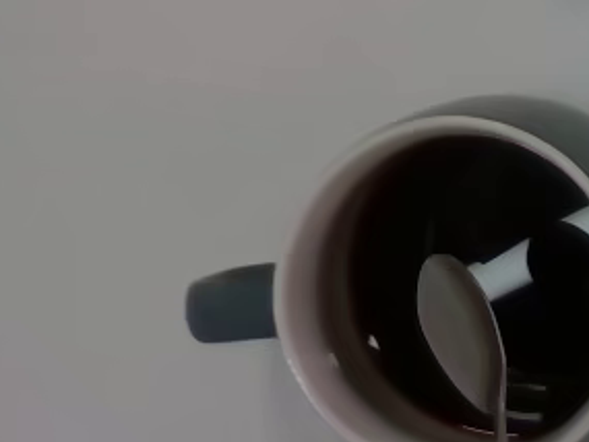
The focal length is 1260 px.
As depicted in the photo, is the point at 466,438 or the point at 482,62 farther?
the point at 482,62

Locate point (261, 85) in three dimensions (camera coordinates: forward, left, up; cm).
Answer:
(37.4, 1.0, 4.0)

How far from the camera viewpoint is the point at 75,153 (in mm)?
397

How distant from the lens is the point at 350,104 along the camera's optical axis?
364 mm

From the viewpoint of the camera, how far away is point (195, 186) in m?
0.383

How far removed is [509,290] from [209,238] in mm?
97

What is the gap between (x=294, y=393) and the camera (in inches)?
14.75

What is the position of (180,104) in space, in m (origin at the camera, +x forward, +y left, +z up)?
(0.383, 0.035, 0.036)

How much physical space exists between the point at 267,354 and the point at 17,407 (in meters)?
0.089

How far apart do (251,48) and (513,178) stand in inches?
3.59

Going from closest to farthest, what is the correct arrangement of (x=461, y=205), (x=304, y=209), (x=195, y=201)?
(x=304, y=209)
(x=461, y=205)
(x=195, y=201)

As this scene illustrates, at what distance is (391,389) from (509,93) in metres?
0.089

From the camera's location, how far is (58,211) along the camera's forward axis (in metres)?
0.400

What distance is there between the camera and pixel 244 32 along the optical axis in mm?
375

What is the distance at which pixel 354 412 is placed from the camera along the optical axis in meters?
0.290

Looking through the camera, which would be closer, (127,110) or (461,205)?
(461,205)

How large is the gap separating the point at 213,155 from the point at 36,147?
0.063 metres

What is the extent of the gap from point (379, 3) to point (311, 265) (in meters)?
0.099

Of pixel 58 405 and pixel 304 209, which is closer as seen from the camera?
pixel 304 209

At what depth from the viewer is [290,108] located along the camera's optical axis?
37.1 cm

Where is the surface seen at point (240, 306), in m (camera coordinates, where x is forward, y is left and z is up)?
(0.303, 0.013, -0.021)

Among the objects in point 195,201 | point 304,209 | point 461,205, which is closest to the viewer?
point 304,209

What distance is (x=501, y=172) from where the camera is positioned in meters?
0.334
